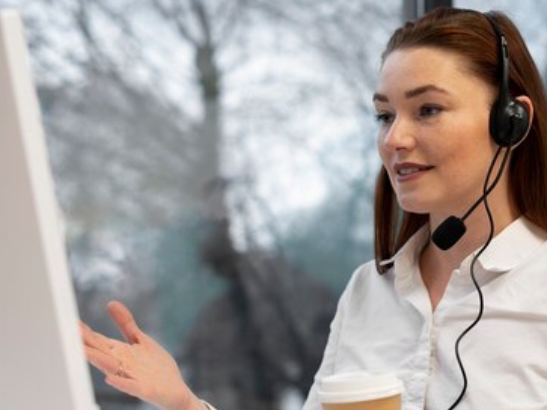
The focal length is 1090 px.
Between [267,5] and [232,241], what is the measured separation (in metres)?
0.63

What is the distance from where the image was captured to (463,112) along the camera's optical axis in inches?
61.5

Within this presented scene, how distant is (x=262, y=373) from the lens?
109 inches

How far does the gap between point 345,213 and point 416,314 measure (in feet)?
4.37

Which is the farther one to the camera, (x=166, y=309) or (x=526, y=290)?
(x=166, y=309)

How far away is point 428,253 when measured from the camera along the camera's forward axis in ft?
5.59

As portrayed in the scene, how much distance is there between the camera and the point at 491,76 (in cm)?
160

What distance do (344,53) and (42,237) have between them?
221 cm

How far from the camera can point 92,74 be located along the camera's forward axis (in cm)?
263

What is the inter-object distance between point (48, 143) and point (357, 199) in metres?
0.86

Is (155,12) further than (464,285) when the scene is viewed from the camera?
Yes

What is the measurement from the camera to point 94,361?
54.7 inches

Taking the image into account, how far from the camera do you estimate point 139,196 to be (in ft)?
8.76

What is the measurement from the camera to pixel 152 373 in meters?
1.45

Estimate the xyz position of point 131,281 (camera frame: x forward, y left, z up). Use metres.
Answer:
(2.65, 0.34, -0.19)

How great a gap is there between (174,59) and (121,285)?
1.90 ft

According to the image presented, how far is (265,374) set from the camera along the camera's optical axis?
2.77 metres

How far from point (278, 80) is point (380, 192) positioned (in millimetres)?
1151

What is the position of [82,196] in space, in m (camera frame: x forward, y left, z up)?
(2.60, 0.46, 0.02)

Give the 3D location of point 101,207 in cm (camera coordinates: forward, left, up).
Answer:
(262, 41, -1)

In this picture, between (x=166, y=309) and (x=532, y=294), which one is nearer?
(x=532, y=294)
